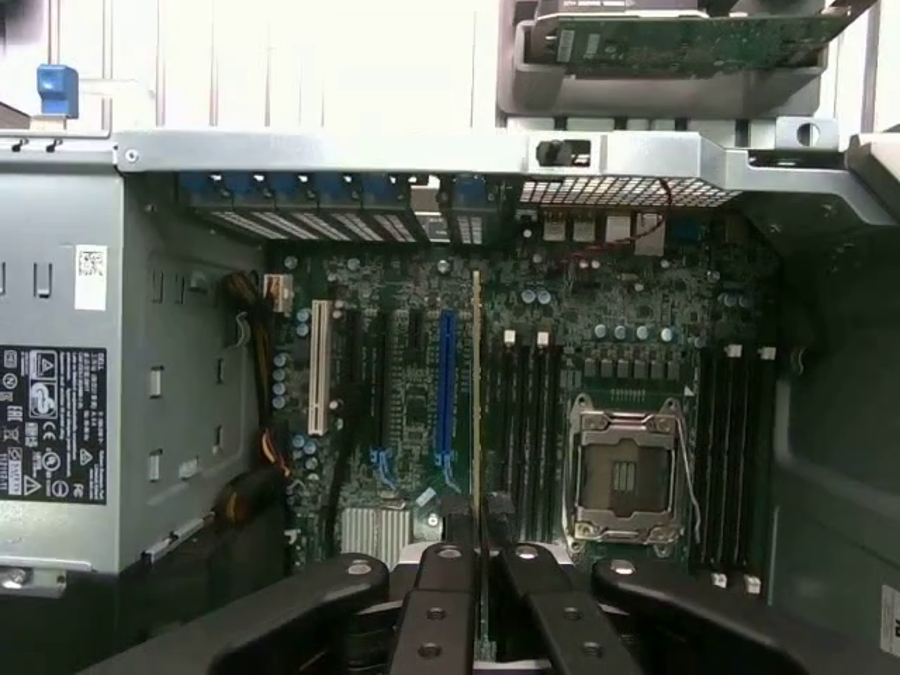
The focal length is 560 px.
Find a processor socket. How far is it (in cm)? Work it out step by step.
Location: (623, 474)
Edges: (624, 412), (624, 543)
Apparent size = 543 − 412 = 131 px
Actual size ≈ 8.3 cm
Depth = focal length × actual size ÷ apparent size = 560 × 8.3 ÷ 131 = 35.5 cm
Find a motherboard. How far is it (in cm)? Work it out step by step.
Location: (539, 366)
Edges: (272, 391), (761, 389)
Apparent size = √((761 − 272)² + (391 − 389)²) = 489 px
Actual size ≈ 31.1 cm
Depth = focal length × actual size ÷ apparent size = 560 × 31.1 ÷ 489 = 35.6 cm
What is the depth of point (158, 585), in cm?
23.4
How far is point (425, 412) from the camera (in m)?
0.362
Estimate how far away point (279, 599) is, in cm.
8.9
